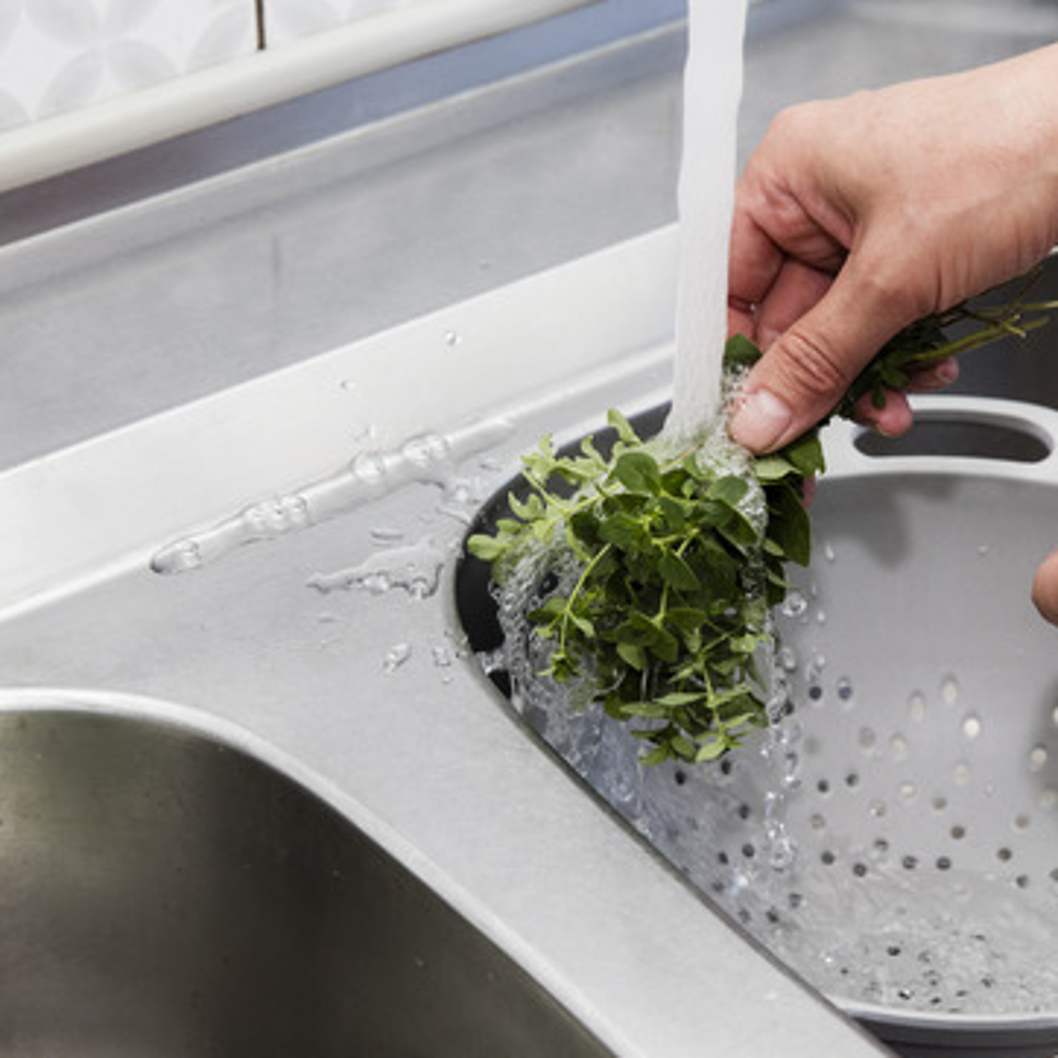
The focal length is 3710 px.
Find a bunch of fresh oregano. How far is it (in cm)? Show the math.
Pixel: (685, 550)
Opposite edges: (550, 673), (1030, 282)
Apparent size = sqrt((1030 - 550)^2 + (673 - 282)^2) = 619 px
Physical size ≈ 17.3 cm
Depth = focal length * physical size / apparent size = 3710 * 17.3 / 619 = 103.7 cm
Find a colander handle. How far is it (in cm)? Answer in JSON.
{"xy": [948, 445], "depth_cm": 122.9}
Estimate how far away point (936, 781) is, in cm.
115.1
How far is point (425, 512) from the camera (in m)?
1.107
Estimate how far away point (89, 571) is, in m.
1.074
